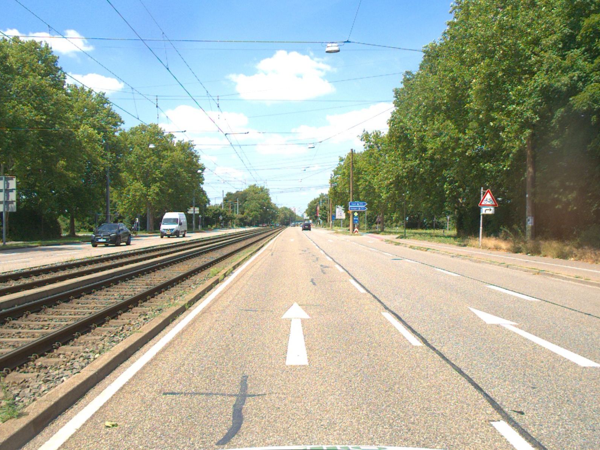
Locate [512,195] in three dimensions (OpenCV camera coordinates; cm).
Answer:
(1299, -168, 3684)

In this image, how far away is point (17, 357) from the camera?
642 cm

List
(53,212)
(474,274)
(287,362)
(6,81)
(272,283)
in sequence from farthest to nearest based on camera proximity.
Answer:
(53,212) → (6,81) → (474,274) → (272,283) → (287,362)

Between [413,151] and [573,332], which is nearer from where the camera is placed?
[573,332]

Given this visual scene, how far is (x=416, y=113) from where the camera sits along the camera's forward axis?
5276 centimetres

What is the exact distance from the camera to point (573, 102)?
802 inches

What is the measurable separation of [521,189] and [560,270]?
667 inches

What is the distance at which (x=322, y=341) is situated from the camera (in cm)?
796

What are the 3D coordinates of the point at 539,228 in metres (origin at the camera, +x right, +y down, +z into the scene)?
(14.30, 0.19, 36.04)

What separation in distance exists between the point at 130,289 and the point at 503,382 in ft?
33.9

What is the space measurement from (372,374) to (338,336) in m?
2.05

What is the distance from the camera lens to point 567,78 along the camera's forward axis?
69.1 feet

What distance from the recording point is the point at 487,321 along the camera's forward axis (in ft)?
32.3

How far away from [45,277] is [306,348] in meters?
12.8

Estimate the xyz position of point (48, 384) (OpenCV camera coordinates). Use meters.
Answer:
(-2.24, 1.36, 5.43)

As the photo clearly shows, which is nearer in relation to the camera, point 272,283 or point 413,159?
point 272,283

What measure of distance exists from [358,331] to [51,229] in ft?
237

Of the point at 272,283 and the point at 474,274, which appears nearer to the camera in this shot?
the point at 272,283

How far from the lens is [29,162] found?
49248 millimetres

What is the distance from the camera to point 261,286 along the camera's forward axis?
48.5 ft

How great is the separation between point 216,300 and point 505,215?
117ft

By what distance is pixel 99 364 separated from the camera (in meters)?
6.14

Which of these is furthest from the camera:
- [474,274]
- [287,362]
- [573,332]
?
[474,274]
